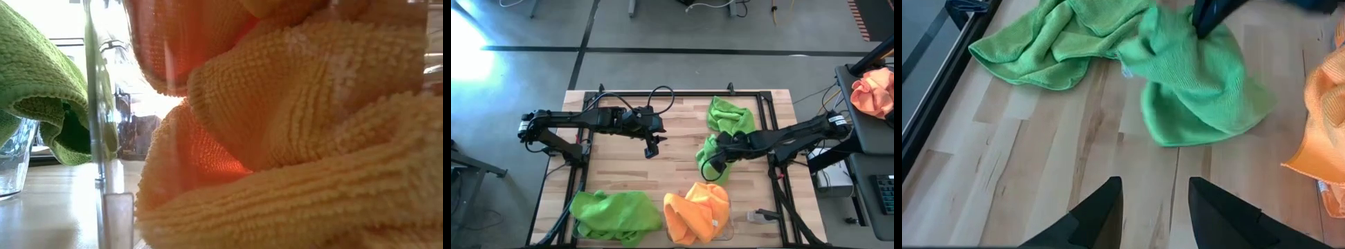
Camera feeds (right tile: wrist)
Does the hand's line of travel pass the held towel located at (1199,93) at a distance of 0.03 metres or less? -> no
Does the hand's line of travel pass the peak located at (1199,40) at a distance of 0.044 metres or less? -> no
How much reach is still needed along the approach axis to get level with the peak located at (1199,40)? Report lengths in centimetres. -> roughly 23.3 centimetres
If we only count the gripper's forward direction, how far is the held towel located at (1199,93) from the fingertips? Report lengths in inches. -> roughly 8.8 inches
